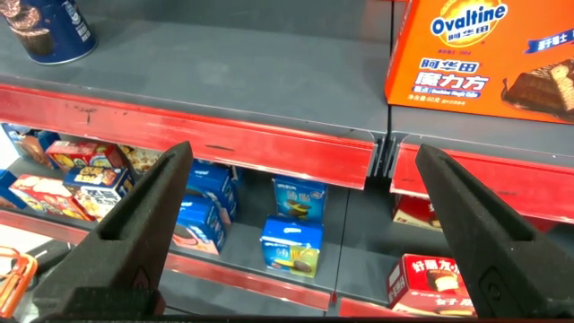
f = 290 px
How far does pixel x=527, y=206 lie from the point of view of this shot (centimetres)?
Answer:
Around 22.3 centimetres.
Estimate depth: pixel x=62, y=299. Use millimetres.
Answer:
Around 60 millimetres.
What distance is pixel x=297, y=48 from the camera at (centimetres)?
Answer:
Around 31.0 centimetres.
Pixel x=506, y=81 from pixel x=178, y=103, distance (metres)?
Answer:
Around 0.257 metres.
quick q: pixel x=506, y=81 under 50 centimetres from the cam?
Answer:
Yes.
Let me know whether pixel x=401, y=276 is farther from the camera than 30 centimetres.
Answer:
Yes.
